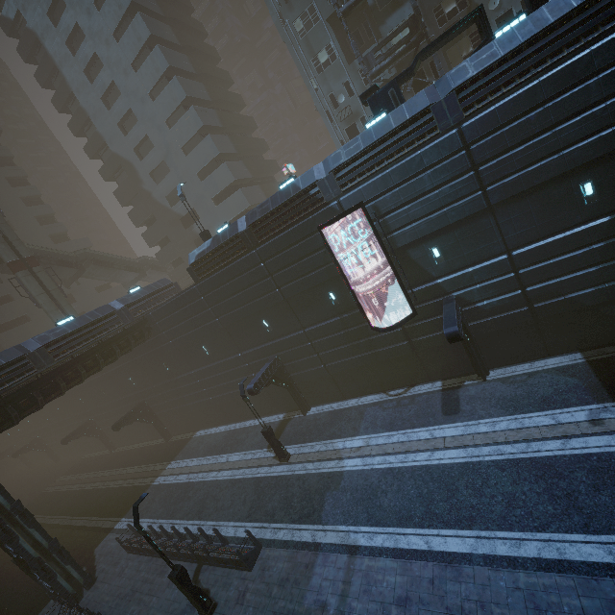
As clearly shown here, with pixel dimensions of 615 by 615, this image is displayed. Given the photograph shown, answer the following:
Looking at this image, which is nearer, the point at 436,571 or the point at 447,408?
the point at 436,571

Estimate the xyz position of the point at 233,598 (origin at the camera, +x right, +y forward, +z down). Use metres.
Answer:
(-3.04, 12.73, 12.03)

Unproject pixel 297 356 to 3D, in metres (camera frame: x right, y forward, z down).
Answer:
(-0.70, 21.23, 3.35)

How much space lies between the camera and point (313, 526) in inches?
544

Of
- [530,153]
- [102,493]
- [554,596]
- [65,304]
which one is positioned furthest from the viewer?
[65,304]

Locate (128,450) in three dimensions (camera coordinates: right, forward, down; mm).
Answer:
(-20653, 35438, 16445)

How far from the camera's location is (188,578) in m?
12.3

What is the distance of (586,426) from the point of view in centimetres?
1157

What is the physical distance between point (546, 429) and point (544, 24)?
49.6 ft

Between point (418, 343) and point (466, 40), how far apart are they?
2218 cm

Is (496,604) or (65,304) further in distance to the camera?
(65,304)

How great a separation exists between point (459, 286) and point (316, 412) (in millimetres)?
12868

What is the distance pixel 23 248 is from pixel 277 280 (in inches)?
1077

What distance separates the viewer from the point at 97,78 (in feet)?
110

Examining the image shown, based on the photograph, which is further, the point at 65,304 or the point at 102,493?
the point at 65,304

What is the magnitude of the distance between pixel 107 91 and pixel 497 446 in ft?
155

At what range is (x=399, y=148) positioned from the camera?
14.4 meters

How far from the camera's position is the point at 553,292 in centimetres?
1409

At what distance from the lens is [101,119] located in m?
35.6

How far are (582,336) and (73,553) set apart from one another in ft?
114

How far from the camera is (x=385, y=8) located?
21.6 m

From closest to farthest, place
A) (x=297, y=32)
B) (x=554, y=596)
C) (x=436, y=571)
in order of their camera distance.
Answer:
(x=554, y=596) < (x=436, y=571) < (x=297, y=32)

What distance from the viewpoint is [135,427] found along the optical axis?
34531mm
